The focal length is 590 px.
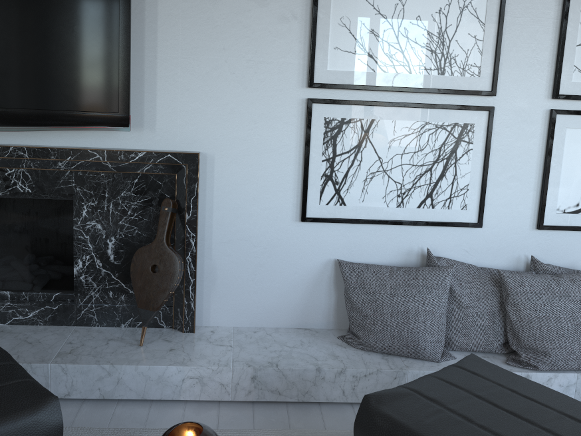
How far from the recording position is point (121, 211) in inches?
95.6

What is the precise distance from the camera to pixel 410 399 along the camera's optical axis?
1642 millimetres

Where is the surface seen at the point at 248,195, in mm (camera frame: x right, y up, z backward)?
(-177, 96, -2494)

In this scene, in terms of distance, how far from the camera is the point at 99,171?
2.38 metres

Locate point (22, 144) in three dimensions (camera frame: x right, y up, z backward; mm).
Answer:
(-1095, 299, -2365)

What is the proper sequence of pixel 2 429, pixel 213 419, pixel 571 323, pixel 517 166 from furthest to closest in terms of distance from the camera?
pixel 517 166 → pixel 571 323 → pixel 213 419 → pixel 2 429

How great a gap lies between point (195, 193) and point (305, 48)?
2.44 ft

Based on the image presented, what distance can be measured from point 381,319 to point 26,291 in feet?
4.94

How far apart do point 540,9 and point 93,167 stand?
1.95 metres

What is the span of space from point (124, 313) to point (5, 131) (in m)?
0.89

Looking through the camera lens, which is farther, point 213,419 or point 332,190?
point 332,190

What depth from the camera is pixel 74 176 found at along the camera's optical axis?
2.38 m

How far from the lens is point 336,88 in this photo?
242cm

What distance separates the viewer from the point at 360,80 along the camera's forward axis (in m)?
2.41

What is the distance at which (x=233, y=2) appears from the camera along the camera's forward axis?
2.32 meters

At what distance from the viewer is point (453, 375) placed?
1.79 m

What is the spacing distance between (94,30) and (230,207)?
2.90 feet

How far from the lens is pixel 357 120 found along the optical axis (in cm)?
245

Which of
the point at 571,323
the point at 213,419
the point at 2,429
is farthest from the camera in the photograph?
the point at 571,323

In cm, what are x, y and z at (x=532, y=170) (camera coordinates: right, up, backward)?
(105, 21, -257)

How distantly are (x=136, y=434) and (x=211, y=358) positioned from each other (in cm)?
39

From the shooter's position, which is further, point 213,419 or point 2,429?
point 213,419

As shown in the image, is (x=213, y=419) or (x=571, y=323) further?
(x=571, y=323)
